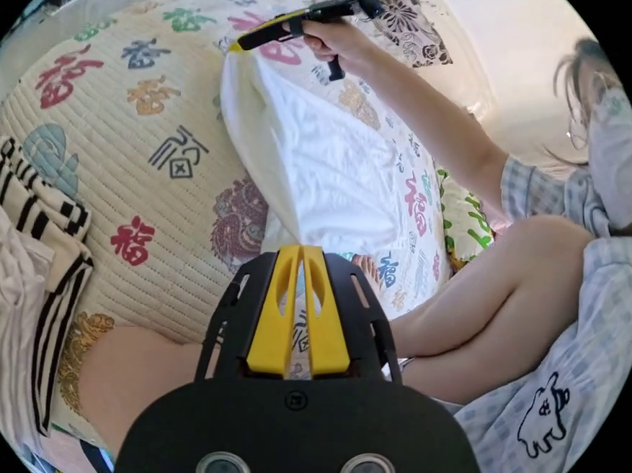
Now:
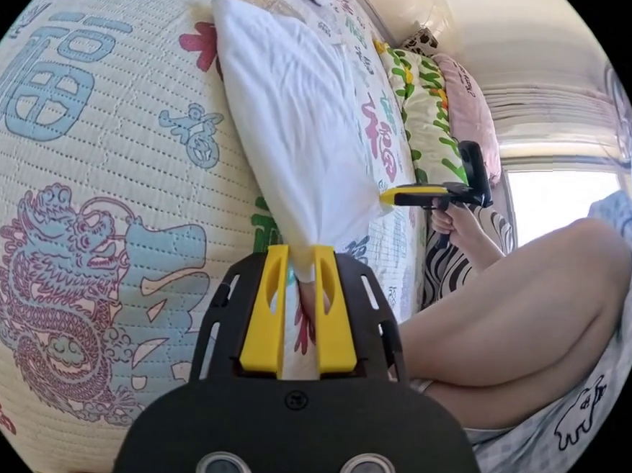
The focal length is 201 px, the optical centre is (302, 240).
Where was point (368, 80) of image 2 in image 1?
[414, 161]
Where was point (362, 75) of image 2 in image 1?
[410, 158]
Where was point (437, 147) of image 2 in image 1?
[466, 219]
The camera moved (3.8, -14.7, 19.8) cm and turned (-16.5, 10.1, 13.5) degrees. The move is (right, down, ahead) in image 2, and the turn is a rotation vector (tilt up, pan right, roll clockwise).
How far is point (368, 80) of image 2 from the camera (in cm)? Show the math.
Same point in image 1: (414, 161)
Lens distortion: too large to triangulate
Depth by eye ≈ 49.7 cm
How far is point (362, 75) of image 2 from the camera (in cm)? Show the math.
Same point in image 1: (410, 158)
Lens distortion: too large to triangulate
Depth by eye ≈ 46.2 cm
